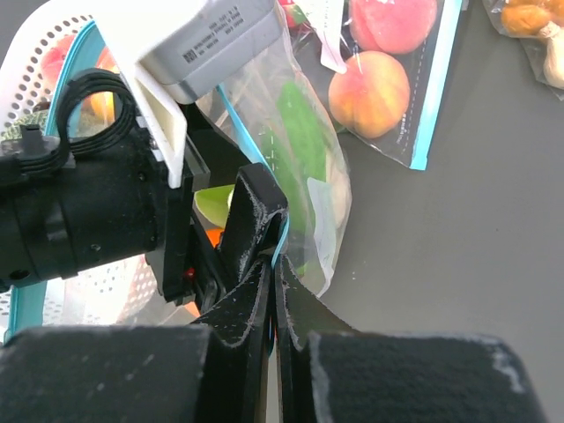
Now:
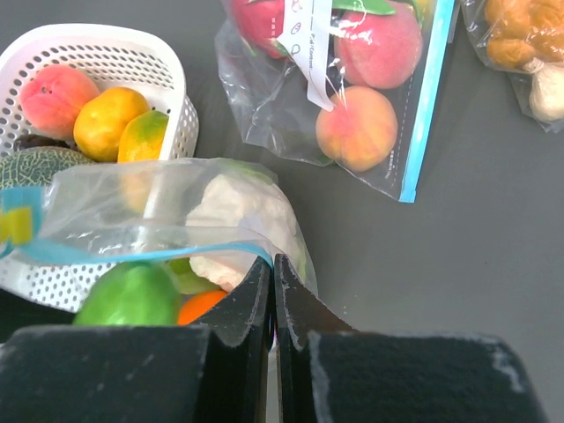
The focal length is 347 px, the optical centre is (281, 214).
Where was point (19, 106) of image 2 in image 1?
[40, 74]
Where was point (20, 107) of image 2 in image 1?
[40, 74]
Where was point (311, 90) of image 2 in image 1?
[325, 52]
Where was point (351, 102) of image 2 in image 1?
[364, 63]
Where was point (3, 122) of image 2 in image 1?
[24, 89]
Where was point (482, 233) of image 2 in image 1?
[493, 199]
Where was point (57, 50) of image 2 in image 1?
[77, 20]
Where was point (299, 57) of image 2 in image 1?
[314, 17]
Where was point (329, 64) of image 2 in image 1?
[343, 23]
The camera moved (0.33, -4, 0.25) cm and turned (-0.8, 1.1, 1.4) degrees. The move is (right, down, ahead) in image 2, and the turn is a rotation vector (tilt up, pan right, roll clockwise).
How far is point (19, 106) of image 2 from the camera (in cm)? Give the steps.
Same point in image 1: (40, 74)
Lens distortion: small
With the camera's turn undone = (40, 74) rotated by (0.8, -1.1, -1.4) degrees = (25, 72)
Parallax in y = 72 - 106 = -34 px
Pixels from centre = 72 - 214 = -142 px
Depth = (focal length * move down - pixels from centre * move ahead) / parallax = (347 * (-4) - (-142) * 0.25) / (-34) = (-1388 - (-35.5)) / (-34) = -1352.5 / (-34) = 39.8 cm
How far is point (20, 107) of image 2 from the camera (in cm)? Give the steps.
Same point in image 1: (40, 74)
Lens distortion: small
With the camera's turn undone = (40, 74) rotated by (0.8, -1.1, -1.4) degrees = (25, 72)
Parallax in y = 72 - 107 = -35 px
Pixels from centre = 72 - 214 = -142 px
Depth = (focal length * move down - pixels from centre * move ahead) / parallax = (347 * (-4) - (-142) * 0.25) / (-35) = (-1388 - (-35.5)) / (-35) = -1352.5 / (-35) = 38.6 cm
